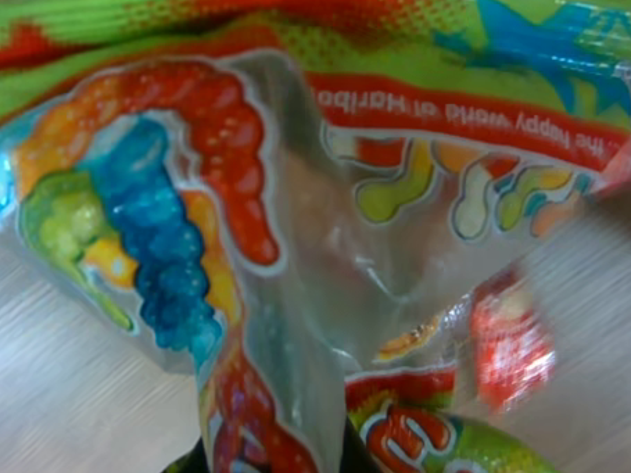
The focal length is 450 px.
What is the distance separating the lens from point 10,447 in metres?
0.192

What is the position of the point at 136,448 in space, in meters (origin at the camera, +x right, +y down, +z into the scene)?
(-0.081, 0.096, 0.199)

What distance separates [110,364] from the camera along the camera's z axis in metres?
0.189

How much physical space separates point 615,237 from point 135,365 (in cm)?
21.7

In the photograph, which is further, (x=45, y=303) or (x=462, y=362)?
(x=462, y=362)

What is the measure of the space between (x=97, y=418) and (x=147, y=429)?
2.2cm

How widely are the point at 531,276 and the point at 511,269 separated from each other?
0.49 inches

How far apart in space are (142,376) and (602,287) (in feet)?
0.685

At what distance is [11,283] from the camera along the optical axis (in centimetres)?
17.6

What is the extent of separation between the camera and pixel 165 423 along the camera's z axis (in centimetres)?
19.8

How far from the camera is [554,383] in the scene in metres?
0.220

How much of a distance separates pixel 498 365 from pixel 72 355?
18.9cm

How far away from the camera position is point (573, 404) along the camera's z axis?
0.224 m

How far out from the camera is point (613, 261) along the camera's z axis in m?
0.208

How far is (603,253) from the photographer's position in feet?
0.678

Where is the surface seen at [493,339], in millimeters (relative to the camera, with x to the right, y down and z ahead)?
(79, 46, 206)

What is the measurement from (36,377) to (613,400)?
0.267 m

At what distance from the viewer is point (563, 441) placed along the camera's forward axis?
0.229 m

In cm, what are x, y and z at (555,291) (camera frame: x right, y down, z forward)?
(10.7, 2.5, 20.8)
